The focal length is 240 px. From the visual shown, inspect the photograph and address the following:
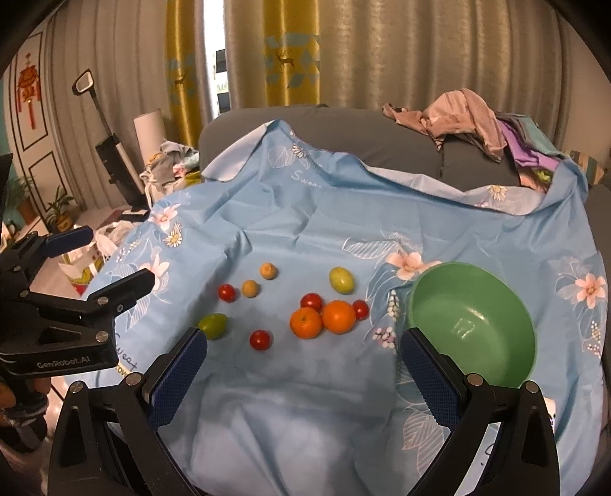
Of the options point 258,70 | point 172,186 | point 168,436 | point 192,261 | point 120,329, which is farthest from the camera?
point 258,70

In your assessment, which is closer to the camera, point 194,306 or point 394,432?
point 394,432

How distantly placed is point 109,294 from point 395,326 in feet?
0.977

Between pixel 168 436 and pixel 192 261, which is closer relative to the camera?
pixel 168 436

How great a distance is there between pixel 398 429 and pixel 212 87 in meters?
1.345

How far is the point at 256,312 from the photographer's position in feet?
1.110

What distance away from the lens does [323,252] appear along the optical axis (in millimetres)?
415

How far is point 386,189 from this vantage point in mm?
614

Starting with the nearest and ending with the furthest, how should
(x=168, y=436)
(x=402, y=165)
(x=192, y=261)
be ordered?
(x=168, y=436), (x=192, y=261), (x=402, y=165)

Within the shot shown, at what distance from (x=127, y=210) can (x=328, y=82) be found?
1437 millimetres

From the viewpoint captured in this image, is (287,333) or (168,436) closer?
(168,436)

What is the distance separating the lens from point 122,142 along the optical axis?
1084 millimetres

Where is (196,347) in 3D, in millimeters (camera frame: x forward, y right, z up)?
(90, -48, -43)

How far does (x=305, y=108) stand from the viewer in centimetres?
65.4

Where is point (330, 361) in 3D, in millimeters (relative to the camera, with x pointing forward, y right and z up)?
(276, 32, -144)

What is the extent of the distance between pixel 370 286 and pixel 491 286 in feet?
0.659

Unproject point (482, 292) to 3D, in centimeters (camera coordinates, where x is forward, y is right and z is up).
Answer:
(29.1, 27.8, -6.5)

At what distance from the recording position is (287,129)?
599 millimetres

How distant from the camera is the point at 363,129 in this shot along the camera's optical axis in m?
0.596

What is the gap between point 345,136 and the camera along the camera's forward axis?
1.970ft

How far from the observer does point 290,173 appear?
0.648 meters

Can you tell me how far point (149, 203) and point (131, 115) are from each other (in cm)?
87.8

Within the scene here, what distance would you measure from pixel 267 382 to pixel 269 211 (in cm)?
37.8
